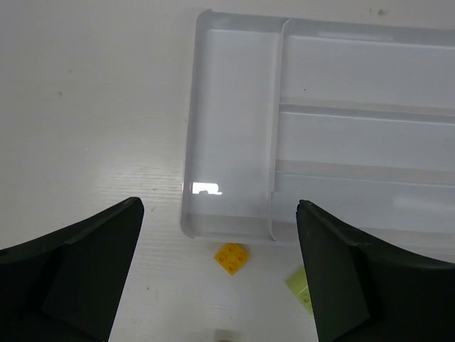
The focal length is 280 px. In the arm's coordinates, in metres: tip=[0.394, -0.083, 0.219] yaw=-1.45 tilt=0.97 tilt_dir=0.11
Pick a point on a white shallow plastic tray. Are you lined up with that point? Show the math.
White shallow plastic tray: at (330, 114)
Spot straight below the gripper: (220, 201)
Error right in the picture: about 0.139 m
Error up in the picture: about 0.110 m
Picture right, in the arm's axes = (cos(yaw), sin(yaw)) = (cos(-1.45), sin(-1.45)) = (0.121, -0.993)
Picture up, in the arm's axes = (-sin(yaw), cos(yaw)) = (0.993, 0.121)
Move = error right * picture right + error up * picture up = 0.139 * (0.121, -0.993) + 0.110 * (0.993, 0.121) = (0.126, -0.125) m
Target = tip + move = (0.394, -0.083) + (0.126, -0.125) = (0.520, -0.208) m
Length of the move = sqrt(0.126^2 + (-0.125)^2) = 0.177 m
Lined up (within 0.02 m)? 0.177 >= 0.02, so no
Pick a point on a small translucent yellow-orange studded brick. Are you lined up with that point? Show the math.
Small translucent yellow-orange studded brick: at (231, 256)
Spot straight below the gripper: (220, 201)
Error right in the picture: about 0.013 m
Error up in the picture: about -0.066 m
Picture right, in the arm's axes = (cos(yaw), sin(yaw)) = (cos(-1.45), sin(-1.45)) = (0.121, -0.993)
Picture up, in the arm's axes = (-sin(yaw), cos(yaw)) = (0.993, 0.121)
Move = error right * picture right + error up * picture up = 0.013 * (0.121, -0.993) + (-0.066) * (0.993, 0.121) = (-0.064, -0.021) m
Target = tip + move = (0.394, -0.083) + (-0.064, -0.021) = (0.330, -0.104) m
Length of the move = sqrt((-0.064)^2 + (-0.021)^2) = 0.067 m
Lined up (within 0.02 m)? 0.067 >= 0.02, so no
